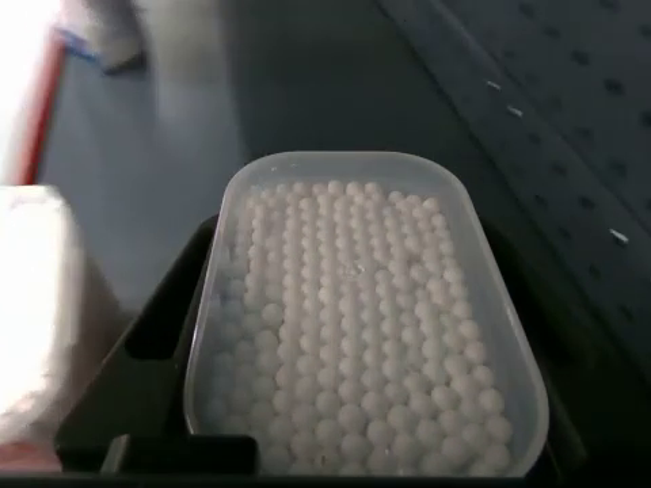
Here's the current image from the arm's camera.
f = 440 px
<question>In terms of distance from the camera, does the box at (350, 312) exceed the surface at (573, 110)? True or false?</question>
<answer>false</answer>
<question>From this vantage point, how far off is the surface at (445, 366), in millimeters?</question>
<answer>The range from the camera to the surface at (445, 366) is 94 mm.</answer>
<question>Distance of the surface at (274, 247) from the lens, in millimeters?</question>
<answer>The surface at (274, 247) lies at roughly 109 mm from the camera.</answer>
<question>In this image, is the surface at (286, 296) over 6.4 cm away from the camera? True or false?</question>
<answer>true</answer>
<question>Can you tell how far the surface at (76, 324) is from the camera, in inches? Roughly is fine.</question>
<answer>From where the picture was taken, the surface at (76, 324) is about 6 in away.</answer>
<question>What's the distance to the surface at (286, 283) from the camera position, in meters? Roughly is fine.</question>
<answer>The depth of the surface at (286, 283) is 0.10 m.</answer>
